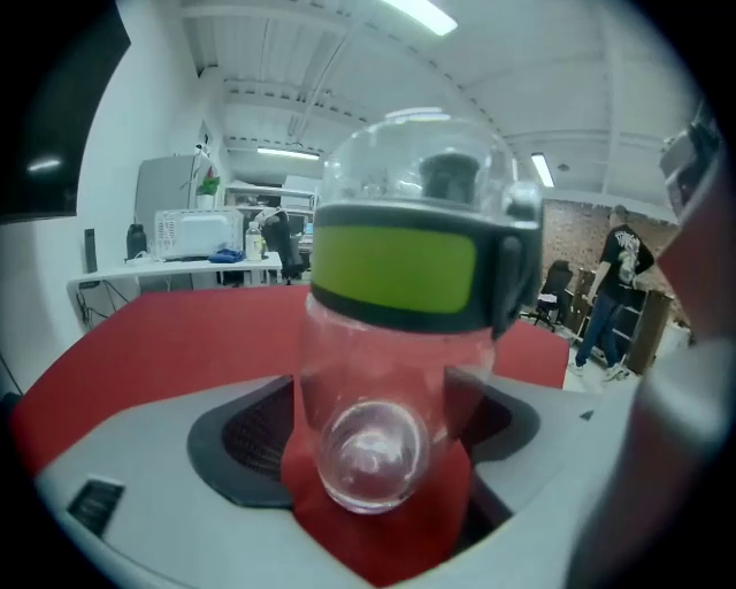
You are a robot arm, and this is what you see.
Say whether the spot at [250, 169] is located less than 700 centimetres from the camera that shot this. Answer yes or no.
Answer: yes
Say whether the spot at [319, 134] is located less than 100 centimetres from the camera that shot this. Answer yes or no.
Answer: no
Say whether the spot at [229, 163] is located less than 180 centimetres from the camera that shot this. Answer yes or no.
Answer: no
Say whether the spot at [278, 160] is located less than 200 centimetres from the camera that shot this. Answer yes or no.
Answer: no
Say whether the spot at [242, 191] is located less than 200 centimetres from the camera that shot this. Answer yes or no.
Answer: no
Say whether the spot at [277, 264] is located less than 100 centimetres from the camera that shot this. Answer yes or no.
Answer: yes
